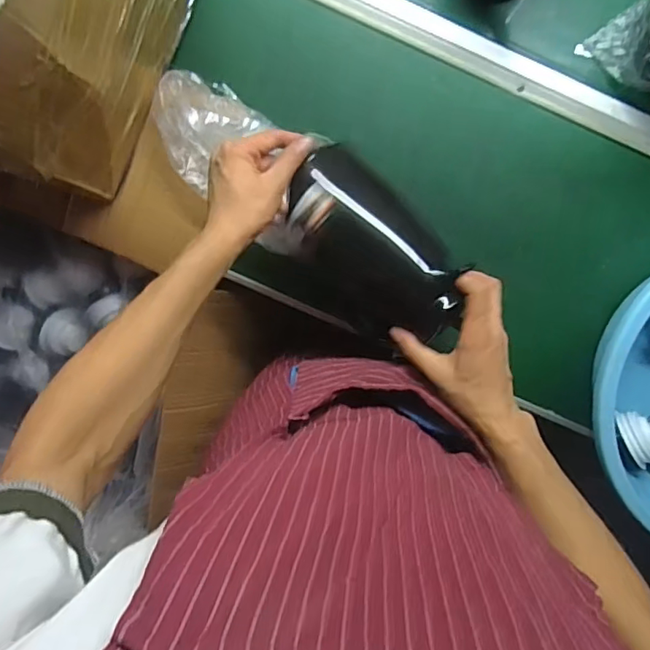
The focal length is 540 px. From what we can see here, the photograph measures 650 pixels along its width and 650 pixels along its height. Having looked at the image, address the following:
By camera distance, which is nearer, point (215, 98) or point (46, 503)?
point (46, 503)

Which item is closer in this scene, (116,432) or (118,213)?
(116,432)

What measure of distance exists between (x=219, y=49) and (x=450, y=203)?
0.321 meters

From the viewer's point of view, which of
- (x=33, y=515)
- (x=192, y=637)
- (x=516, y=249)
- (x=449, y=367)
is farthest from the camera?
(x=516, y=249)

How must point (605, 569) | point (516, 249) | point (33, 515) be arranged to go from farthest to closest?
point (516, 249) → point (605, 569) → point (33, 515)

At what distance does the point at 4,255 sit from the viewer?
2.348 feet

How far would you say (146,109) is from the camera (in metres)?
0.612

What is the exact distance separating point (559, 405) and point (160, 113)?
57.8 cm

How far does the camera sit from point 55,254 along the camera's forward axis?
2.342 feet

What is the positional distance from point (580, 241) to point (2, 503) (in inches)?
24.40

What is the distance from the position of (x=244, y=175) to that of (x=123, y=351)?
0.186 m

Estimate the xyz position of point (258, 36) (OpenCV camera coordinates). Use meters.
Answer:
(-0.075, -0.328, 0.613)

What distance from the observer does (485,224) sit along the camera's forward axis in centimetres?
65.7

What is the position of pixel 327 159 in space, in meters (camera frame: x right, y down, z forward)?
(0.003, -0.169, 0.549)

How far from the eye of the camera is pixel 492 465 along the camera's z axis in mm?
479

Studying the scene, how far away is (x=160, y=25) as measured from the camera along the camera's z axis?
1.854ft

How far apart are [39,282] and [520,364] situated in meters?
0.643

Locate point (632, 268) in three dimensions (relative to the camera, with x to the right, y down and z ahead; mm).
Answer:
(367, -67, 626)

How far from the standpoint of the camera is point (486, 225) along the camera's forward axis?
0.658 meters

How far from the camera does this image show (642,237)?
0.622 m

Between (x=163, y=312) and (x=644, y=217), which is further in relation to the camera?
(x=644, y=217)

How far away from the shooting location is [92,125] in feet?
1.694

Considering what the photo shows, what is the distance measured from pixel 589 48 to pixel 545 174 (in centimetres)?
14.4
